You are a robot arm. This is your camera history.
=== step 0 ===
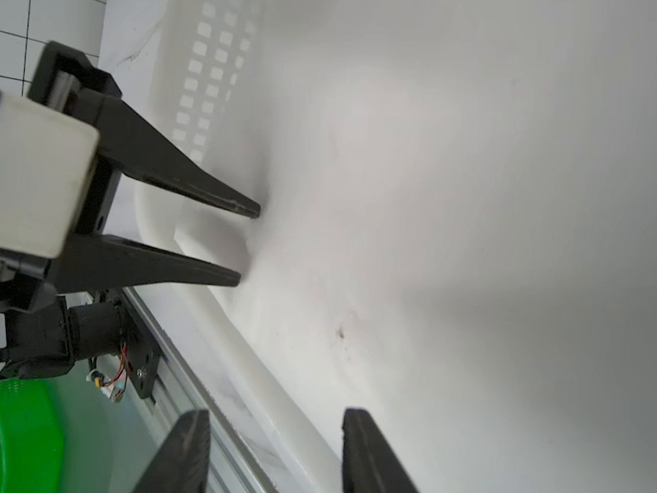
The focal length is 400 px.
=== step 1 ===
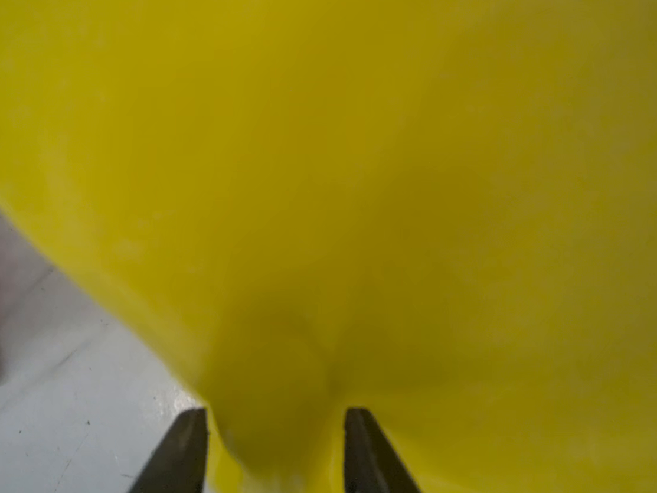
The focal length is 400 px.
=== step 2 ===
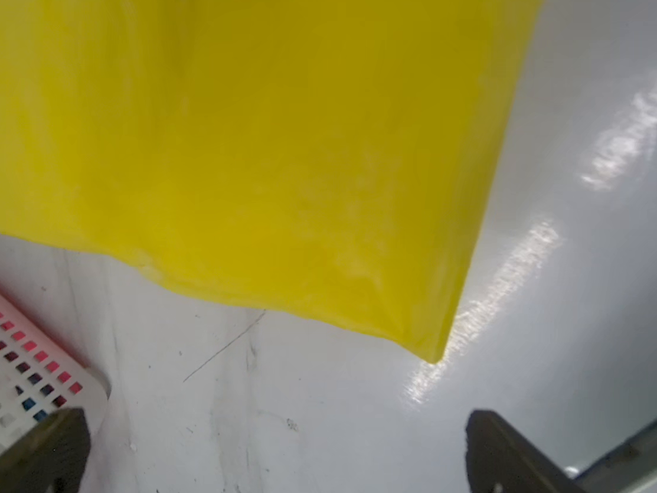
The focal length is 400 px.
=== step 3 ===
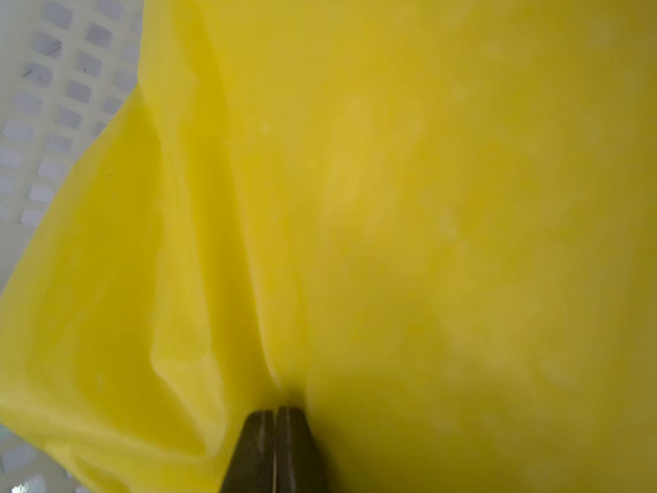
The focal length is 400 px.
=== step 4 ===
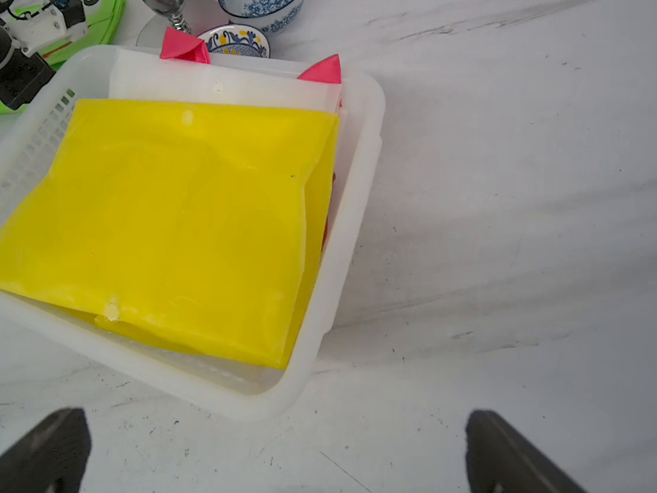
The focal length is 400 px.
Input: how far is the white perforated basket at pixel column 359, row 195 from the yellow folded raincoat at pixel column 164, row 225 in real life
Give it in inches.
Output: It's about 5.9 inches.
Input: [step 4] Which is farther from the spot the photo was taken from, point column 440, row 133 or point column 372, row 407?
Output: Point column 440, row 133 is deeper.
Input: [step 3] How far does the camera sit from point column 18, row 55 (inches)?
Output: It's about 4.5 inches away.
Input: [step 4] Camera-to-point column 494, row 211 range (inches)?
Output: 15.2 inches, roughly.
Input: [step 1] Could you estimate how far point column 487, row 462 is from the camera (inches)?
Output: 5.0 inches or so.
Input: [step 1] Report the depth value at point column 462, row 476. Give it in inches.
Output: Looks like 5.0 inches.
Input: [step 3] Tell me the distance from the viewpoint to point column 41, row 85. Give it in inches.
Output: The depth is 4.6 inches.
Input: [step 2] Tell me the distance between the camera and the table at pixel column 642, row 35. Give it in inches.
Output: Approximately 4.7 inches.
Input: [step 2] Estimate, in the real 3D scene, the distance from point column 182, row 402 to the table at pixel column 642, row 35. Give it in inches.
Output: They're about 10.4 inches apart.
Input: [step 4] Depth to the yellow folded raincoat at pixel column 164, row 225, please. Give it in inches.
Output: About 11.6 inches from the camera.
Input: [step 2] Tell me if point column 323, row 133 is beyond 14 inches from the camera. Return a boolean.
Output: false
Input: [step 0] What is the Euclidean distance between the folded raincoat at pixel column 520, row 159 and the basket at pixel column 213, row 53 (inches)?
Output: I'd say 6.5 inches.
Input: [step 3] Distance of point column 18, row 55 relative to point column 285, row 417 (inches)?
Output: Around 5.3 inches.
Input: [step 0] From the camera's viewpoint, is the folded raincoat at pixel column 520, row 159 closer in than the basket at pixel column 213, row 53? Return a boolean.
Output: true
